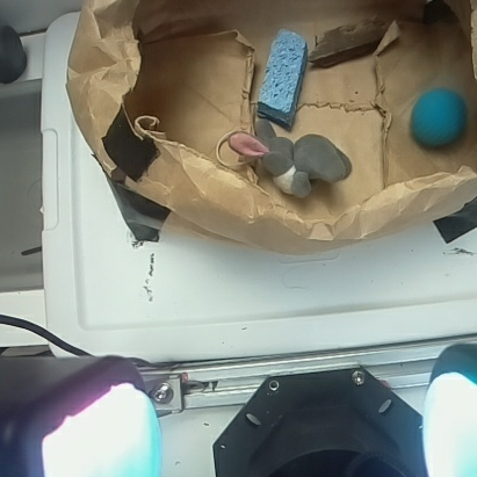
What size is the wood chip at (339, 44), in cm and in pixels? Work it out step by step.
Physical span: about 6.3 cm
Edge pixels: (310, 54), (387, 30)
Span in the image = sqrt((387 - 310)^2 + (54 - 30)^2) = 81 px
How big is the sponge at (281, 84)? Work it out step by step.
Physical span: about 7.2 cm
Edge pixels: (272, 122), (294, 33)
Span in the image = sqrt((294 - 272)^2 + (122 - 33)^2) = 92 px
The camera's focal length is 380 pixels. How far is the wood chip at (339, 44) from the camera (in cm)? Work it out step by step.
Depth = focal length * physical span / span in the image = 380 * 6.3 / 81 = 29.6 cm
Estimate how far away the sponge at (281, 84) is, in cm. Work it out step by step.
Depth = focal length * physical span / span in the image = 380 * 7.2 / 92 = 29.7 cm
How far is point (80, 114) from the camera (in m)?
0.196
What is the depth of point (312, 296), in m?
0.289
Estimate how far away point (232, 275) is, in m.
0.292
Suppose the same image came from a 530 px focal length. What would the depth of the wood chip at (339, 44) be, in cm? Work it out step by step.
Depth = focal length * physical span / span in the image = 530 * 6.3 / 81 = 41.2 cm
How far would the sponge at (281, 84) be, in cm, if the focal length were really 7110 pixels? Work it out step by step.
Depth = focal length * physical span / span in the image = 7110 * 7.2 / 92 = 556.4 cm
